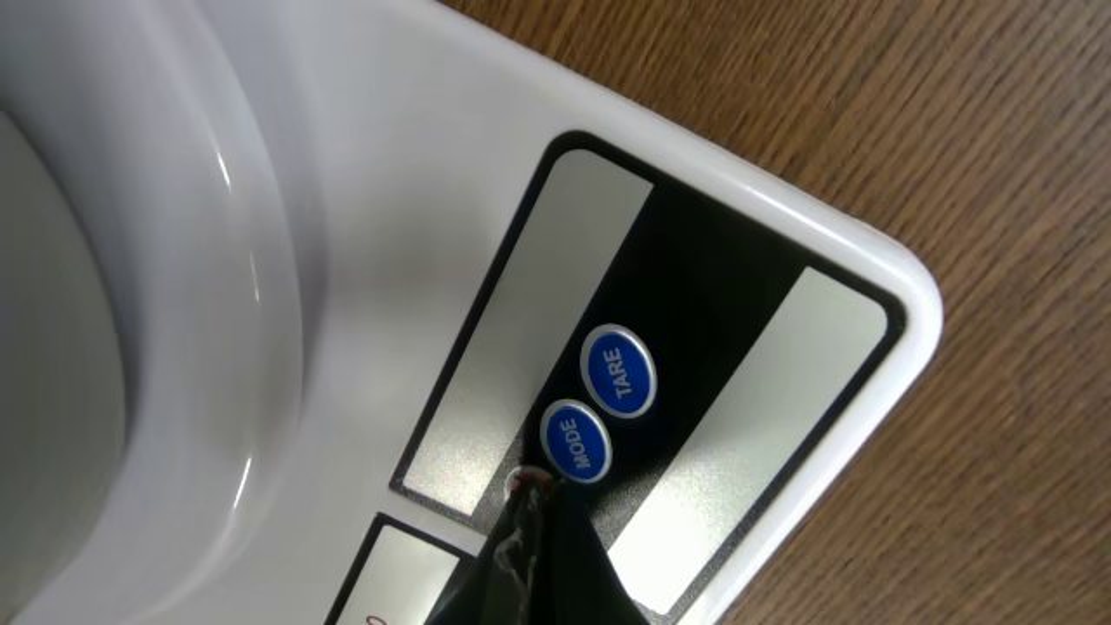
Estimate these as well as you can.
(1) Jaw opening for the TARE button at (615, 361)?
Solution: 1.1 cm
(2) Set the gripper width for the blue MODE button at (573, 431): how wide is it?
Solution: 1.4 cm
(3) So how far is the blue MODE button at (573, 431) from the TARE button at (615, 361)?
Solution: 1.4 cm
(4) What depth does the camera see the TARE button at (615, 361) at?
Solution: 8.5 cm
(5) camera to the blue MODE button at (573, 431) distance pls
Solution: 9.0 cm
